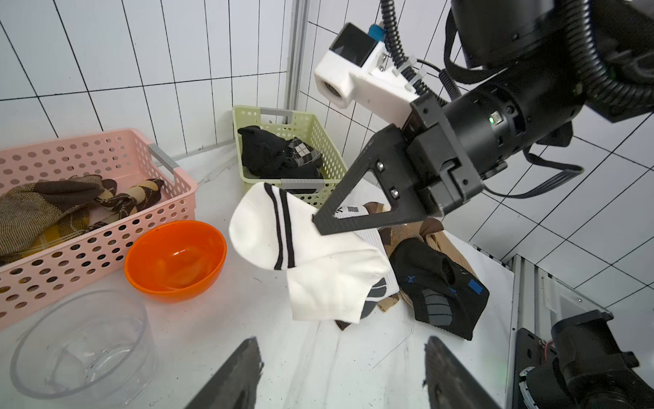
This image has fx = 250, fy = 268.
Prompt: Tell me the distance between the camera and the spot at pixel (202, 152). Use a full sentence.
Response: Judging by eye, the spot at pixel (202, 152) is 56.1 cm from the camera.

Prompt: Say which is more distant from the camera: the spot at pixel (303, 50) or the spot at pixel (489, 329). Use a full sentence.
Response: When the spot at pixel (303, 50) and the spot at pixel (489, 329) are compared by camera distance, the farther is the spot at pixel (303, 50).

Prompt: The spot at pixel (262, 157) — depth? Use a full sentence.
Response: In camera coordinates, the spot at pixel (262, 157) has a depth of 48.9 cm.

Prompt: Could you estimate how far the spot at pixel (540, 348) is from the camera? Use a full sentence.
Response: The estimated depth of the spot at pixel (540, 348) from the camera is 39.3 cm.

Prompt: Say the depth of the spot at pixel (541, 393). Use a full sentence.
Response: From the viewpoint of this photo, the spot at pixel (541, 393) is 31.5 cm away.

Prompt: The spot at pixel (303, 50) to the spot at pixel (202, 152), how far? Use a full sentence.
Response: Going straight from the spot at pixel (303, 50) to the spot at pixel (202, 152) covers 38.7 cm.

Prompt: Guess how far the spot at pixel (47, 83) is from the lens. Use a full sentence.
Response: The spot at pixel (47, 83) has a depth from the camera of 37.4 cm.

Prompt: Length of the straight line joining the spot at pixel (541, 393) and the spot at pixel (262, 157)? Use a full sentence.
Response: Between the spot at pixel (541, 393) and the spot at pixel (262, 157), the distance is 54.5 cm.

